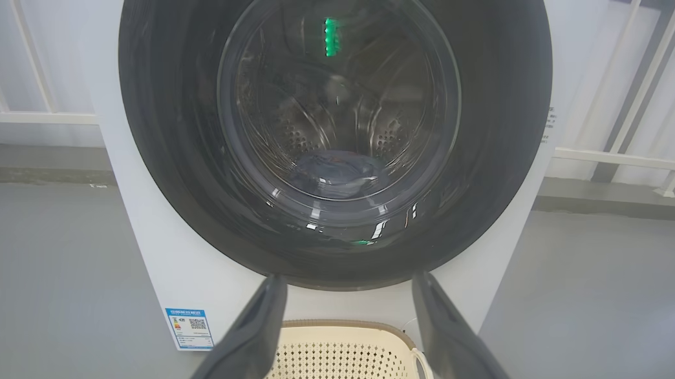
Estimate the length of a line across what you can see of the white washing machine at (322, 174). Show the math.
True span ≈ 56.2 cm
Opposite edges: (115, 174), (543, 174)
Apparent span = 543 - 115 = 428 px
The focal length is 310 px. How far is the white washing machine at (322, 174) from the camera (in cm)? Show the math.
Distance = focal length · true span / apparent span = 310 · 56.2 / 428 = 40.7 cm
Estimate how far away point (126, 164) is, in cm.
38.3
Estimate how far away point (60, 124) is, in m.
1.042
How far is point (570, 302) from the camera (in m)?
0.808
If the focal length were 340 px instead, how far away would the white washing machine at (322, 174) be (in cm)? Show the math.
Distance = focal length · true span / apparent span = 340 · 56.2 / 428 = 44.6 cm
